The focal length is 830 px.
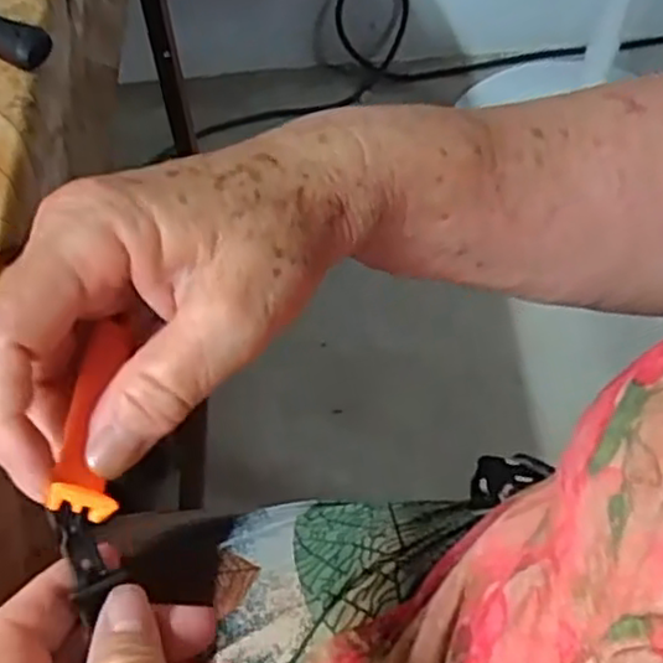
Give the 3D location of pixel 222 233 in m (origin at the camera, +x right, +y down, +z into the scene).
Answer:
(-0.031, -0.026, 0.222)

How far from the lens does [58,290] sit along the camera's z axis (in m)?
0.207

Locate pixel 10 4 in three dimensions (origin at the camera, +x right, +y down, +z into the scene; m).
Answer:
(-0.177, -0.177, 0.444)

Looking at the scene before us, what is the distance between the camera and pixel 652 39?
1.587m

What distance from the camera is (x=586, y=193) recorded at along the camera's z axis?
12.10 inches

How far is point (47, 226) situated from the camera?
0.213 meters

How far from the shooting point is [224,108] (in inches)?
65.69

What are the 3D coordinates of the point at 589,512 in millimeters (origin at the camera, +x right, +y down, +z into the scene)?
(78, 57, 265)

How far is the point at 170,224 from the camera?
8.57 inches

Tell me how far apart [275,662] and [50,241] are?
0.253 meters

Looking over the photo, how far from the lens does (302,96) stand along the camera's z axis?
1.726 meters

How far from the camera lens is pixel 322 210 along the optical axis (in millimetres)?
243

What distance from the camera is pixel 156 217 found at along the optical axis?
0.217 m
